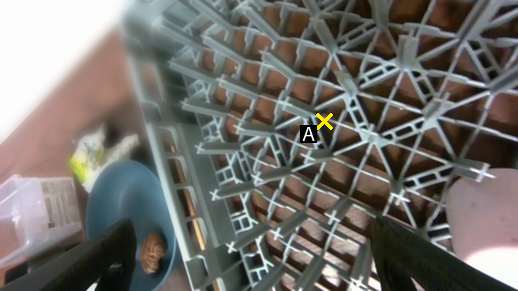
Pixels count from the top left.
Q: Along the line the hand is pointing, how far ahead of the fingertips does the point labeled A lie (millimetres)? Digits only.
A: 210
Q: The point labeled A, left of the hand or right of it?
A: right
